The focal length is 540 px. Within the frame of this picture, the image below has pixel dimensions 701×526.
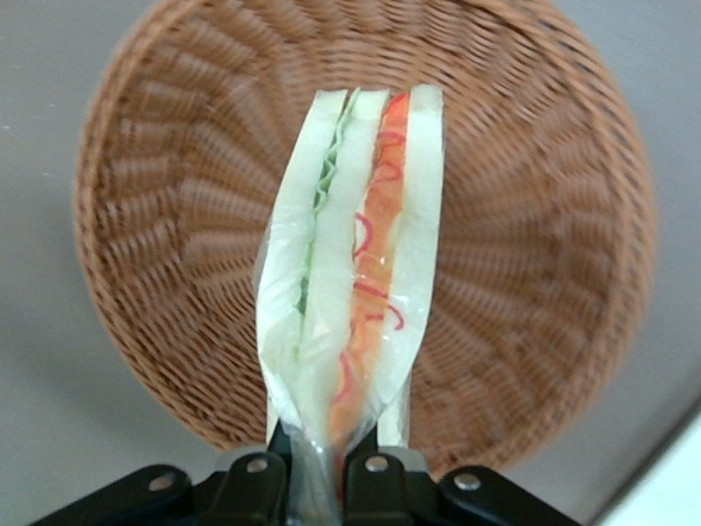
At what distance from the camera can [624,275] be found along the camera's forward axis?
244 mm

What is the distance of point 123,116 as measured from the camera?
275mm

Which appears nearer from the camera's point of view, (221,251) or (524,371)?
(524,371)

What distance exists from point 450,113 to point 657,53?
10.8cm

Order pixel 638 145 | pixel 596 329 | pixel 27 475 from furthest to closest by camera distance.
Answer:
1. pixel 27 475
2. pixel 596 329
3. pixel 638 145

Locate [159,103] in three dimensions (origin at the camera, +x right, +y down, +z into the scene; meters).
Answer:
(-0.099, -0.083, 0.283)

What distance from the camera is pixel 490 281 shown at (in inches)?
11.87

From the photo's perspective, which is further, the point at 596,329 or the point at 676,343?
the point at 676,343

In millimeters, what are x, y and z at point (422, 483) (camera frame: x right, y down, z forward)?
(16, 48, 118)

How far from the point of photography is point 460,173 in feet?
0.935

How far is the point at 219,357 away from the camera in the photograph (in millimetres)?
342

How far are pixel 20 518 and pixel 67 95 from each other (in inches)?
13.46

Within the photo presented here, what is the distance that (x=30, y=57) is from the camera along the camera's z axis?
325 mm

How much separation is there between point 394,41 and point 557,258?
143 millimetres

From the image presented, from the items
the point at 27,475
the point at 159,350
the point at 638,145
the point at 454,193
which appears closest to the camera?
the point at 638,145

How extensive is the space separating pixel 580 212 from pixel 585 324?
2.20 inches

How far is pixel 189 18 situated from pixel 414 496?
22.9cm

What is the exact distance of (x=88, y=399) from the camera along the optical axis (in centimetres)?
40.0

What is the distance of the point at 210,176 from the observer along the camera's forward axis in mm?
317

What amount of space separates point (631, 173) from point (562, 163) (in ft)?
0.129

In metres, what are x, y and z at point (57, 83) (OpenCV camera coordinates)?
(-0.175, -0.108, 0.327)

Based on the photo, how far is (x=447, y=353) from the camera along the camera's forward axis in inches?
12.63

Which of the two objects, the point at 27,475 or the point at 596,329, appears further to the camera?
the point at 27,475
